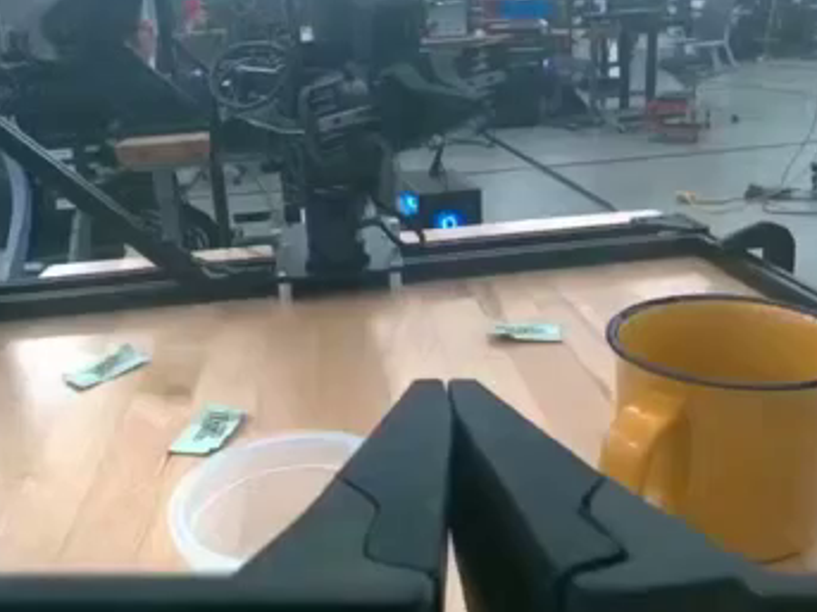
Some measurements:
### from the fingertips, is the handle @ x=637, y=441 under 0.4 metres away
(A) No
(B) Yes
B

